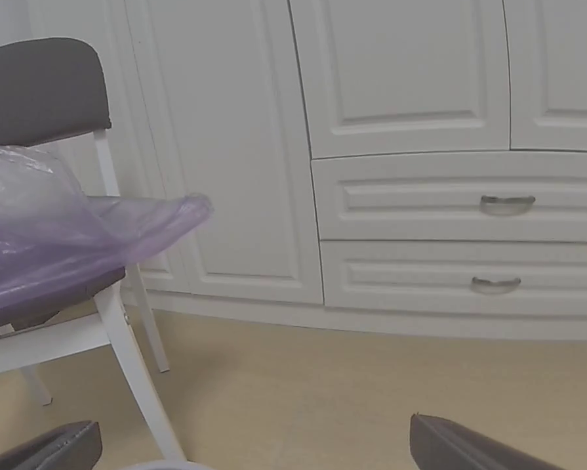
Which is the more faraway one, pixel (304, 408) or pixel (126, 69)?
pixel (126, 69)
Which is the more faraway one, pixel (485, 393) or pixel (185, 255)?
pixel (185, 255)
Which is the more faraway one, pixel (366, 352) or pixel (299, 84)?
pixel (366, 352)
